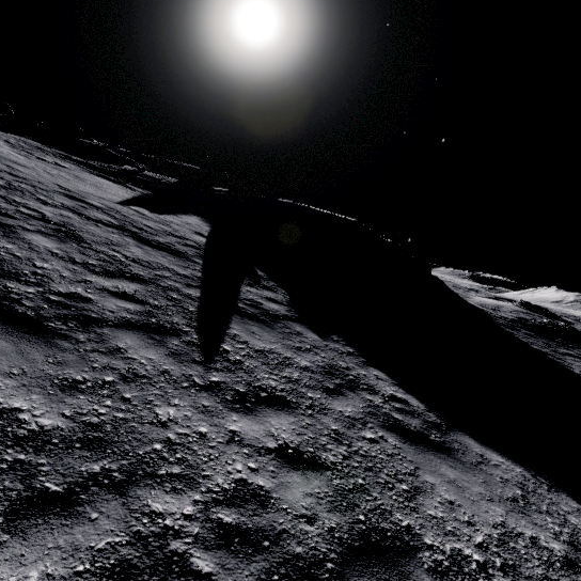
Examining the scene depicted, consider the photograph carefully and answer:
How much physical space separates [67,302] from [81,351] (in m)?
1.37

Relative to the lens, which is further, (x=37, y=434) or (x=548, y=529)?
(x=548, y=529)

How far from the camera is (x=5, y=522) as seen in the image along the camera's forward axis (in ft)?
7.42

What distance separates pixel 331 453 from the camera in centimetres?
418

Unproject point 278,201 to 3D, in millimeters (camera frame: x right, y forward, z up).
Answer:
(-944, 26525, 6879)

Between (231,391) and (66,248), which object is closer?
(231,391)

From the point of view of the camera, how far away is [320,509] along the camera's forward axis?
10.8 feet

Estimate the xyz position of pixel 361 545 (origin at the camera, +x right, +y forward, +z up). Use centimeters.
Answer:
(65, 310, -233)

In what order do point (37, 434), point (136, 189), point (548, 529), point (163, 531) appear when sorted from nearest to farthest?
point (163, 531), point (37, 434), point (548, 529), point (136, 189)

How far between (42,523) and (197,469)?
47.0 inches

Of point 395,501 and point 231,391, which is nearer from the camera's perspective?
point 395,501

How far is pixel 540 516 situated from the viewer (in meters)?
4.59

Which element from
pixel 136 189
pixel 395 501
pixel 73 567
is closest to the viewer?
pixel 73 567

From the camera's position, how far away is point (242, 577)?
2.47 meters

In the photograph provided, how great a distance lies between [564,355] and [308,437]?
2995 cm

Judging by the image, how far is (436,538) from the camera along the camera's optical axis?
350 cm

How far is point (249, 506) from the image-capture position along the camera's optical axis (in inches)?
120

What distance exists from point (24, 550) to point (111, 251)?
6.97 metres

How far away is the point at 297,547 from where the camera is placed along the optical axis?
285 centimetres

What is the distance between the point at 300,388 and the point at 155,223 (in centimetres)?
1018

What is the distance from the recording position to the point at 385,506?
3662 millimetres

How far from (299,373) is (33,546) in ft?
13.5

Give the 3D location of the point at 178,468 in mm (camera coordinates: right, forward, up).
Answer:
(-1022, 3149, -1633)
